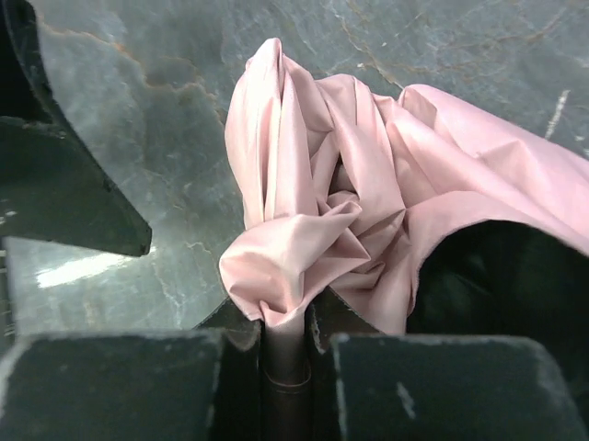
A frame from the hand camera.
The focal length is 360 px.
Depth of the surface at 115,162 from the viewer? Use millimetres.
Its depth is about 204 mm.
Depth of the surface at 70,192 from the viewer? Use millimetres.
Looks like 135 mm.
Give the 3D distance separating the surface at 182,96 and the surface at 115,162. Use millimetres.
Looks like 55 mm.
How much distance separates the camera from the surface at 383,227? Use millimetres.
The depth is 129 mm.
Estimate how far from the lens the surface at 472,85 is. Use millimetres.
I'd estimate 146 mm.
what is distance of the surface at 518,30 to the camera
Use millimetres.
141 mm or so.
